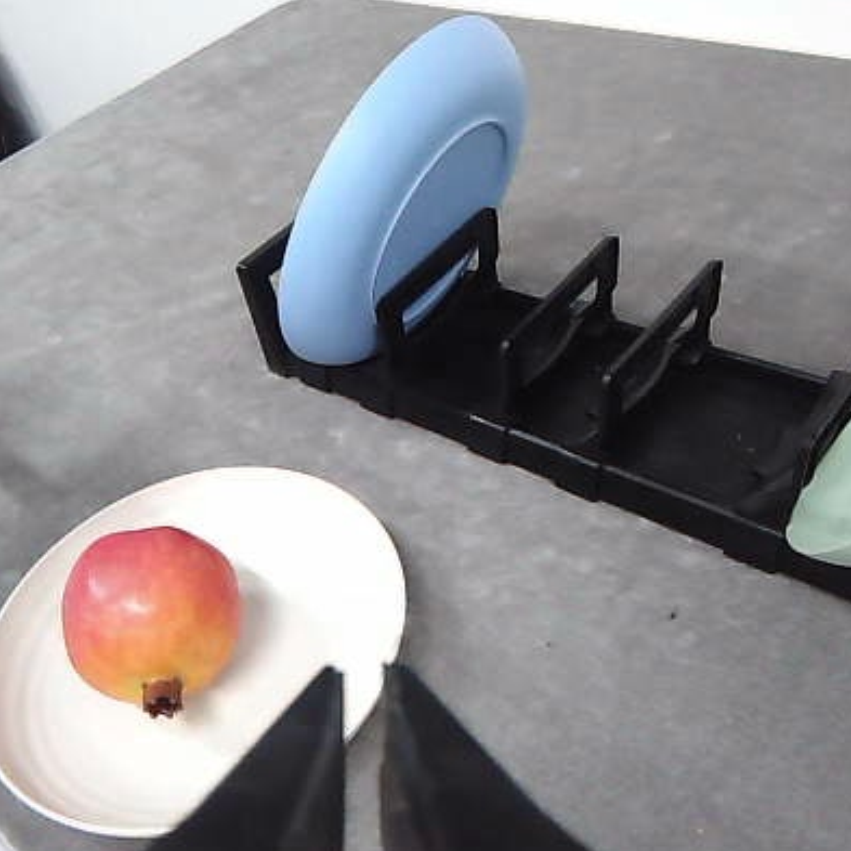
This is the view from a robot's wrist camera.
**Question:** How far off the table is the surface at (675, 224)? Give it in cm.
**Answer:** 0 centimetres

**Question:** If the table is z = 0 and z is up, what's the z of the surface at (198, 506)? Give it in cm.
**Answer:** 2 centimetres

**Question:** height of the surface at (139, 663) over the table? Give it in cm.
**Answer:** 4 centimetres

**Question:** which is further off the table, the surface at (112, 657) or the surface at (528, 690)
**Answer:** the surface at (112, 657)

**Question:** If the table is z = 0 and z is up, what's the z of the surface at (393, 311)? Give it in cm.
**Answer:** 7 centimetres

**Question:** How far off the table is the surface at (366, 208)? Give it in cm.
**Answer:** 14 centimetres

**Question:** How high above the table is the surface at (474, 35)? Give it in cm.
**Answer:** 18 centimetres

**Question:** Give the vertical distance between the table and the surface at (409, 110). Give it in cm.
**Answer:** 17 centimetres

